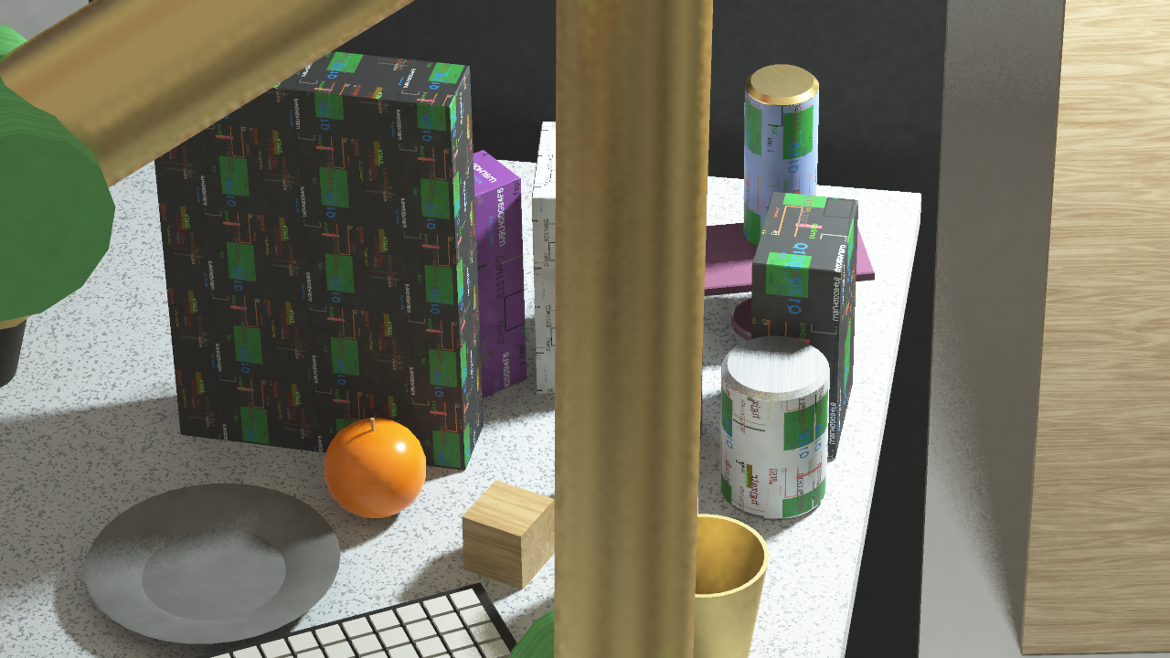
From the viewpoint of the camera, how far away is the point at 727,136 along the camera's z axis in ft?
9.958

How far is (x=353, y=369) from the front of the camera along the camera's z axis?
105.01 inches

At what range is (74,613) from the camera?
2.576 metres

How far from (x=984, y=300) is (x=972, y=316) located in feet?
0.114

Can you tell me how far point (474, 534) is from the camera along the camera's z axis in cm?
258.4

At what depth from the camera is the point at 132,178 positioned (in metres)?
3.012

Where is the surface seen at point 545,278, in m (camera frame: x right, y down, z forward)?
(-0.028, -0.036, 2.710)

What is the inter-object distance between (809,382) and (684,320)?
54.1cm

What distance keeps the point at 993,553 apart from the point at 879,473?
61.3 centimetres

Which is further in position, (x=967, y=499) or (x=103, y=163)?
(x=967, y=499)

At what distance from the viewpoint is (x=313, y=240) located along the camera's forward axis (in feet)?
8.563

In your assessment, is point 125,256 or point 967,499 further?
point 967,499

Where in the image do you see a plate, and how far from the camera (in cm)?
[212, 563], 261.1 cm

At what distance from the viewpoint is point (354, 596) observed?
2.587 metres

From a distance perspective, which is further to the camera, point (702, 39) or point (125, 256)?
point (125, 256)

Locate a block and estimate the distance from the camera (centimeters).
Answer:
(508, 534), 256.7 centimeters

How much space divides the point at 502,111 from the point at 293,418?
1.468 feet

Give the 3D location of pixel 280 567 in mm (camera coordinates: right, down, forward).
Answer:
(-208, 162, 2607)

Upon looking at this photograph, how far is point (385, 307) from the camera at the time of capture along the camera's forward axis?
8.627ft
